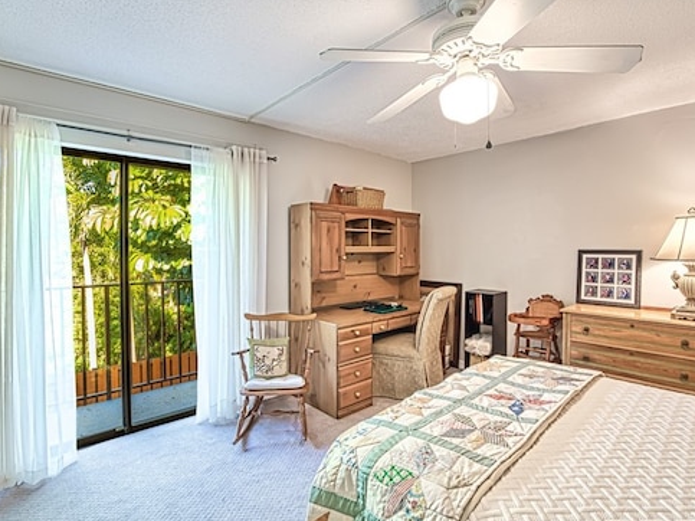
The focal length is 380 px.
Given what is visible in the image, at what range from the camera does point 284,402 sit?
347cm

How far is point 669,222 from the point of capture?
9.30 feet

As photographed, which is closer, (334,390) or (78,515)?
(78,515)

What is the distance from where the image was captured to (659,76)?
2.27 metres

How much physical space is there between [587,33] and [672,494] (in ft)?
6.40

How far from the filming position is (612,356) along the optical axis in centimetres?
270

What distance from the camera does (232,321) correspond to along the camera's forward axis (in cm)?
311

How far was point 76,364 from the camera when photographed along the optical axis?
3.21 metres

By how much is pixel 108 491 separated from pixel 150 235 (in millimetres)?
1813

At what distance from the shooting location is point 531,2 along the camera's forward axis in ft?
3.69

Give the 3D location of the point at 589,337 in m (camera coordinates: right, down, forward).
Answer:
(1.85, 0.59, 2.81)

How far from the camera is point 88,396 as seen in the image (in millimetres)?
3250

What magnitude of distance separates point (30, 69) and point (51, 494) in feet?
8.14

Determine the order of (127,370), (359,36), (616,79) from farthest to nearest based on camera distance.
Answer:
(127,370) > (616,79) > (359,36)

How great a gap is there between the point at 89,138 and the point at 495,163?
3.56 metres

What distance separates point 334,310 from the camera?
153 inches

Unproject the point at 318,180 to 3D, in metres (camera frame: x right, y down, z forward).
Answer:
(-0.28, -0.81, 3.79)

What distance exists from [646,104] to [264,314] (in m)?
3.44

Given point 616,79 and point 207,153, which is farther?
point 207,153

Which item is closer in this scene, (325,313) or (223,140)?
(223,140)

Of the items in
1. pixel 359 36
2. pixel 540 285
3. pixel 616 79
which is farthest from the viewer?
pixel 540 285

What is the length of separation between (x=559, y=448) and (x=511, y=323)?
2482mm

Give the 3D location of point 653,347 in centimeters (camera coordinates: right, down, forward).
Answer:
(212, 60, 253)
